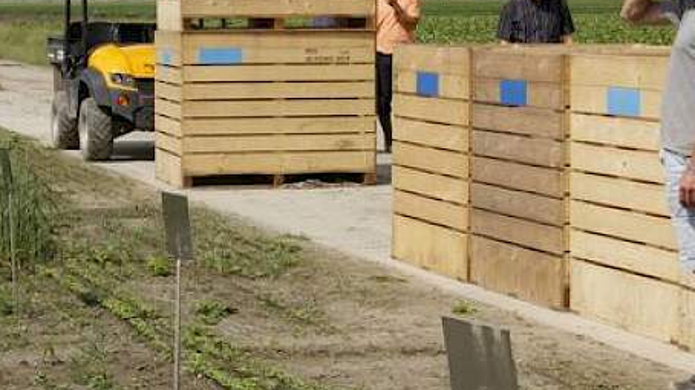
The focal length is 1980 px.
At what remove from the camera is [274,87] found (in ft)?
56.3

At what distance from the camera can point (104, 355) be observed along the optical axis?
9.02 metres

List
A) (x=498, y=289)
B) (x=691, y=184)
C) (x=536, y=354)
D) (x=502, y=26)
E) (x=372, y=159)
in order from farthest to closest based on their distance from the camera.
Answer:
(x=372, y=159) > (x=502, y=26) > (x=498, y=289) > (x=536, y=354) > (x=691, y=184)

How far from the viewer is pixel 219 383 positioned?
27.4 ft

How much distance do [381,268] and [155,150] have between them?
7.95 m

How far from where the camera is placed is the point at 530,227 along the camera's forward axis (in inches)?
421

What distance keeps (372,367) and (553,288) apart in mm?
1925

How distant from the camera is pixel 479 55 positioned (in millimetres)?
11088

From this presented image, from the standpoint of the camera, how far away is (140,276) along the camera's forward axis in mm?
11635

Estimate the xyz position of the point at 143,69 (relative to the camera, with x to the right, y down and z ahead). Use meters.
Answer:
(-2.01, -1.24, 19.46)

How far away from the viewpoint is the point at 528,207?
1065cm

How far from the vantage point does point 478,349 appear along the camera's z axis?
515 cm

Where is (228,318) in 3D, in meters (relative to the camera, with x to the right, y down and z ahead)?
(-0.61, 0.64, 10.16)

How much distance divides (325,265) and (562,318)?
2.31 meters

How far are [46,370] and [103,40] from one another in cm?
1229

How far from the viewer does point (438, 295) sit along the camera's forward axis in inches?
431

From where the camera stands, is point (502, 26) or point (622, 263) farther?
point (502, 26)

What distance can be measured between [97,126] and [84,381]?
37.6 ft

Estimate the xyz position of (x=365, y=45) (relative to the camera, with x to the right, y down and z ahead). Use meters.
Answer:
(0.15, -1.29, 17.14)

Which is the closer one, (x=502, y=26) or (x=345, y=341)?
(x=345, y=341)

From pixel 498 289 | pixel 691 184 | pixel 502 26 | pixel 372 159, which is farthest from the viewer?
pixel 372 159

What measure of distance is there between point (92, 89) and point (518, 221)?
381 inches
